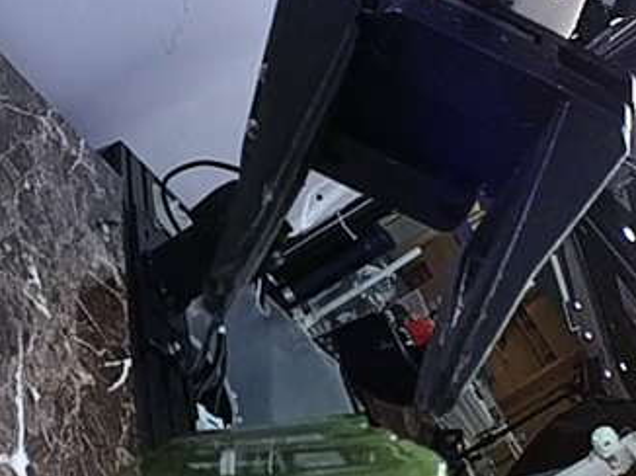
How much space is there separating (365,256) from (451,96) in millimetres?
801

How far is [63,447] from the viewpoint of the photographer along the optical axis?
380 millimetres

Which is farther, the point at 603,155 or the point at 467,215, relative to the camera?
the point at 467,215

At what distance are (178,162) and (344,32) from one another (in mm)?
680

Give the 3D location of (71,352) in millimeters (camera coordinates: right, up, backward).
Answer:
(-172, -84, -447)

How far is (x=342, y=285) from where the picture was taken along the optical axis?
102.7 centimetres

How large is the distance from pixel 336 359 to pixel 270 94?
100.5cm

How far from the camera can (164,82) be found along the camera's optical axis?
0.733 metres

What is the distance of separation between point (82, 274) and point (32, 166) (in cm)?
10.5

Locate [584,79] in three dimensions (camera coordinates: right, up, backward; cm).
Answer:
(7.2, 4.1, -16.8)

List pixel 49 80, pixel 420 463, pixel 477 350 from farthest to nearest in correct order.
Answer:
pixel 49 80 > pixel 477 350 > pixel 420 463

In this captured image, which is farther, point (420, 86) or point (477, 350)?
point (420, 86)

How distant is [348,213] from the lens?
0.919 metres

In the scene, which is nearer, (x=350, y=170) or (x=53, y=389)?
(x=350, y=170)

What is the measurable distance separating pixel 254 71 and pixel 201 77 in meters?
0.062

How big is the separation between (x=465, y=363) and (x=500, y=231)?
0.031 metres

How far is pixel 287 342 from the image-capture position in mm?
938

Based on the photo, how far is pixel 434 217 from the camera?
7.98 inches

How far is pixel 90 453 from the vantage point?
0.402 m

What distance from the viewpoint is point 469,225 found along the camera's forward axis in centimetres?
20.0

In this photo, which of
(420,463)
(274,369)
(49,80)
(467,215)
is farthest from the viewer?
(274,369)

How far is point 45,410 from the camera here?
384 millimetres

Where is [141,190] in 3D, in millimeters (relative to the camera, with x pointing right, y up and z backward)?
(-199, 52, -737)
